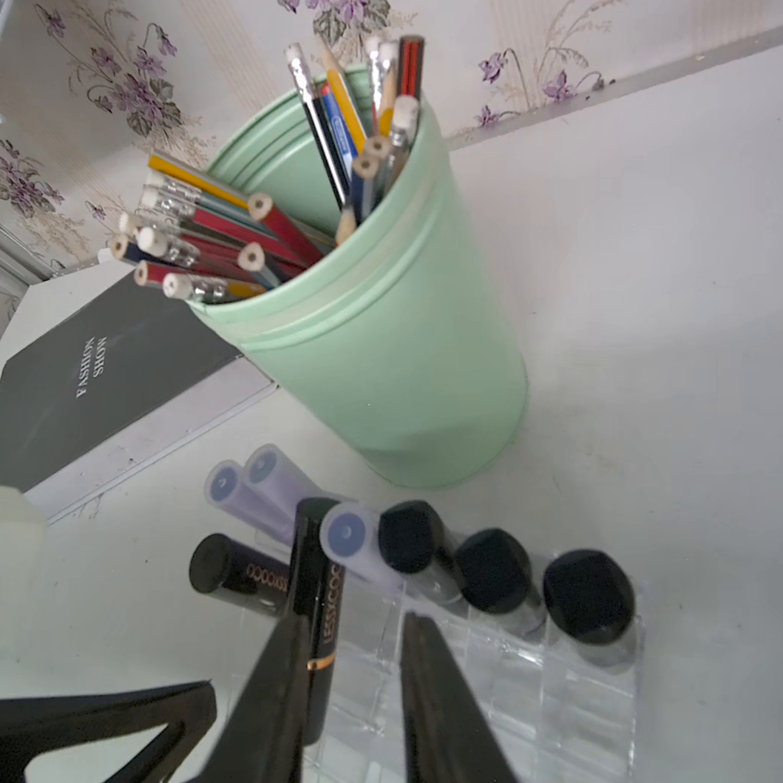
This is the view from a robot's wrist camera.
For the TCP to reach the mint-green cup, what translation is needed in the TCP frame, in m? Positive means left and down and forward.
-0.011, -0.022, 0.086
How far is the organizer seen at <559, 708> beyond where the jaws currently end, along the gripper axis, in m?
0.051
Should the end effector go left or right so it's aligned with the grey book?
left
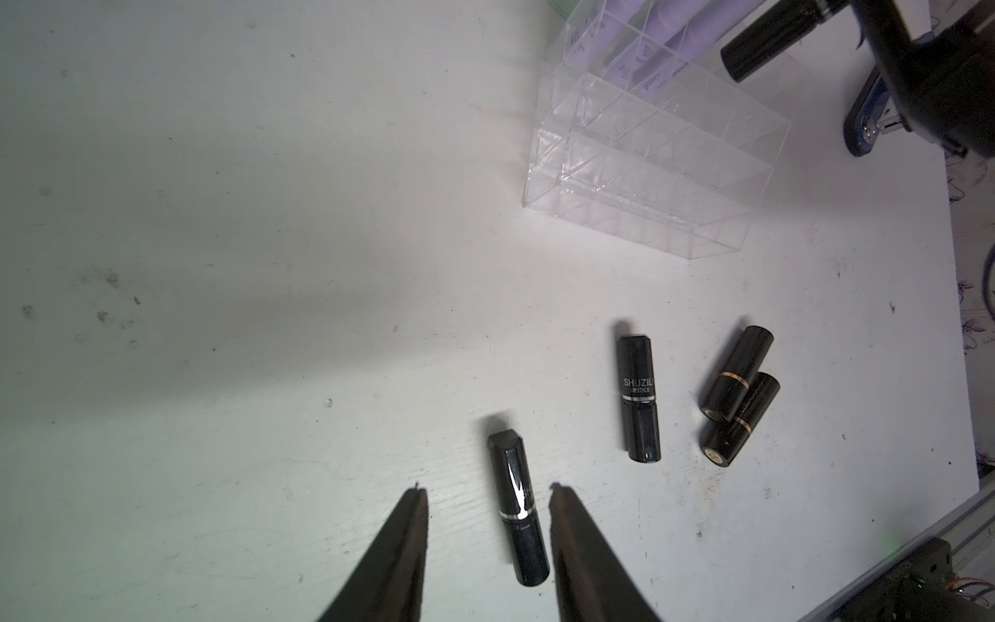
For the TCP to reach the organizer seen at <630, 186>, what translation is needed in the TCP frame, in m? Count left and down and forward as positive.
-0.096, -0.049, 0.187
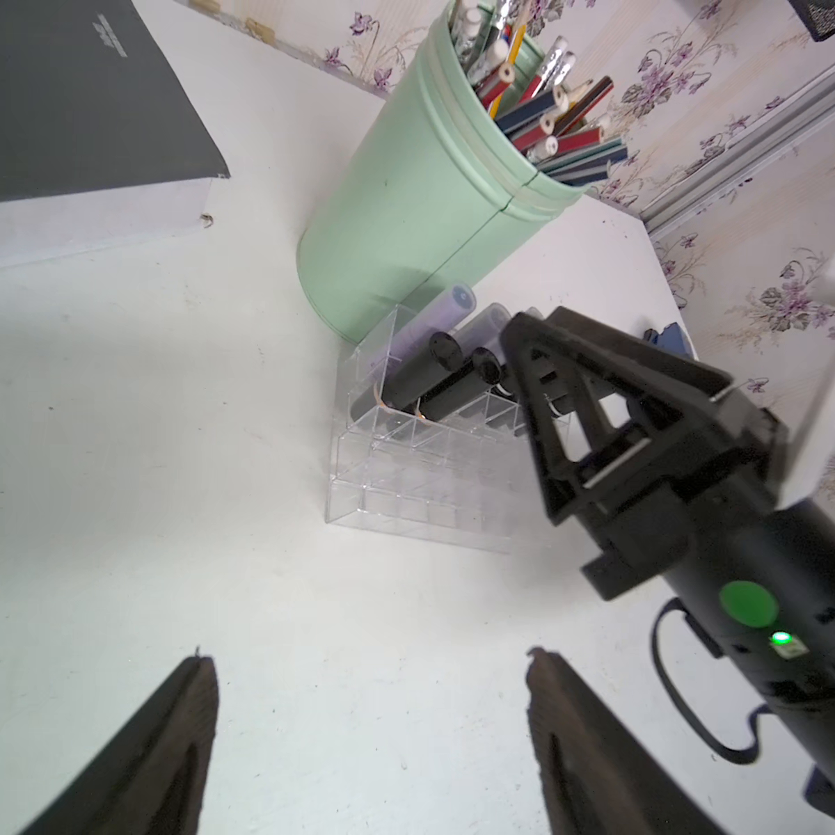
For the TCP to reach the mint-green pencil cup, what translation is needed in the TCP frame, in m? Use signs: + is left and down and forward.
-0.031, -0.073, 0.172
